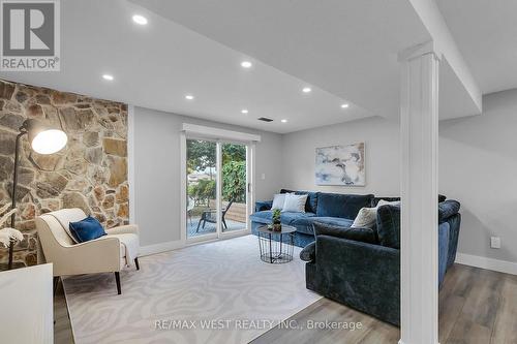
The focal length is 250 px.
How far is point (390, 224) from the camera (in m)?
2.088
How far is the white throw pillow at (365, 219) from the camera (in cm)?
267.8
